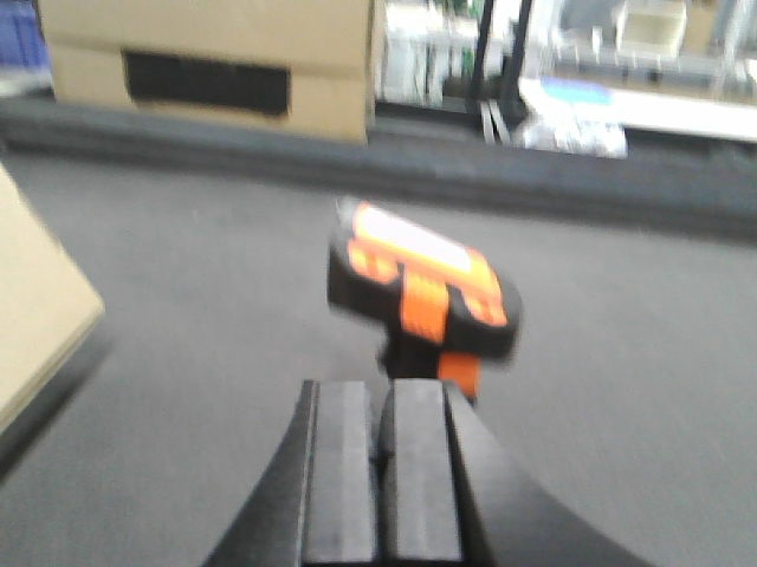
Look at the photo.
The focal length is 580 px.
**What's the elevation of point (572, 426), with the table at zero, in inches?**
0.0 inches

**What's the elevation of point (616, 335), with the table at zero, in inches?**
0.0 inches

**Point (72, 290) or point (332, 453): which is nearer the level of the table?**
Point (72, 290)

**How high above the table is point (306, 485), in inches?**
8.6 inches

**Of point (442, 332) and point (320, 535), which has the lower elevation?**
Point (442, 332)

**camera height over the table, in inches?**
11.3 inches

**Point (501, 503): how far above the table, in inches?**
8.8 inches

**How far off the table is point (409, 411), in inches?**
8.5 inches

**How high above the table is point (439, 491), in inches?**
8.6 inches

